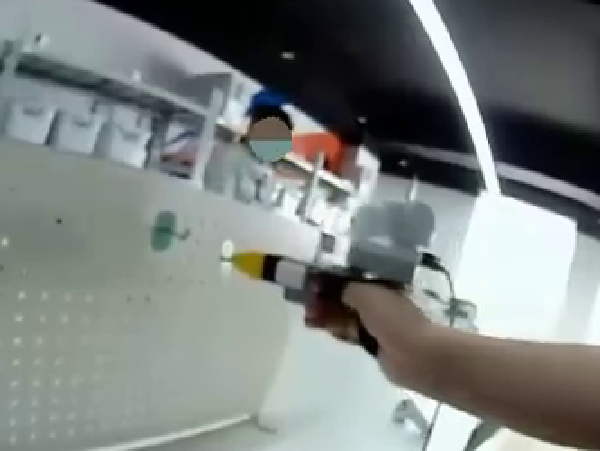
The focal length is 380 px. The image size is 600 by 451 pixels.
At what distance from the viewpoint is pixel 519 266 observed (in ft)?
15.557

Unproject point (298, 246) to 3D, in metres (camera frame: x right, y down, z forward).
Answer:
(-0.003, 0.034, 0.641)

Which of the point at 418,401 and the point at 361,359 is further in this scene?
the point at 361,359

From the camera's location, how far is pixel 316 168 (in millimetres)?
3979

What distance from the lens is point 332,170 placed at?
4.997 meters

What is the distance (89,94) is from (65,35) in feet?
1.740

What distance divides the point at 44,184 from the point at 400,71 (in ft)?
11.258

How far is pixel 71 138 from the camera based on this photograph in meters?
1.928

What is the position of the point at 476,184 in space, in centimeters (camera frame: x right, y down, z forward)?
(268.8, -70.1, 534.4)

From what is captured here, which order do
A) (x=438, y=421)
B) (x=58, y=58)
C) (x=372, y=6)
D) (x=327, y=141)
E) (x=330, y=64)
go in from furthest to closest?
(x=327, y=141) → (x=330, y=64) → (x=372, y=6) → (x=58, y=58) → (x=438, y=421)

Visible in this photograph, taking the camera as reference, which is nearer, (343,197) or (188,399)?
(188,399)

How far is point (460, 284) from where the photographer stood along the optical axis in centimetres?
504.1

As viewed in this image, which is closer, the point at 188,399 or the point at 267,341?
the point at 188,399

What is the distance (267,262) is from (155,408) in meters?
0.288

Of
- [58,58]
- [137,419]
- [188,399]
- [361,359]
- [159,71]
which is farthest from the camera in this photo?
[159,71]

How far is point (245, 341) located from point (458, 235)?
5283mm

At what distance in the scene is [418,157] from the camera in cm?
534.4

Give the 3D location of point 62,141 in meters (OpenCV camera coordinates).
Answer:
(-1.328, -0.551, 1.889)

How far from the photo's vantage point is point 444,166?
5.506 metres

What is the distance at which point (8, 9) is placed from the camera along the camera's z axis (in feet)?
5.937

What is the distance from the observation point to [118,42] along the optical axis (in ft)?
8.438

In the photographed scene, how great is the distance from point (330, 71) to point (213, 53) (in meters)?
1.078

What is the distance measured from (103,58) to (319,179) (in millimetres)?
2590
